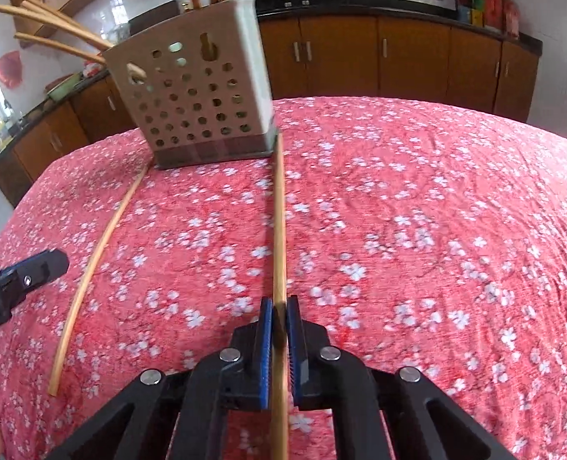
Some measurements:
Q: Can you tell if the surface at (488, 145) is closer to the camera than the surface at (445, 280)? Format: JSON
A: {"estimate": false}
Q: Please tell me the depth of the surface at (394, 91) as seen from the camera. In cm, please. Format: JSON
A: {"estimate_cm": 114.9}
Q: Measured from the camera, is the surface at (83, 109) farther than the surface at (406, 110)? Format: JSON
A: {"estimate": true}
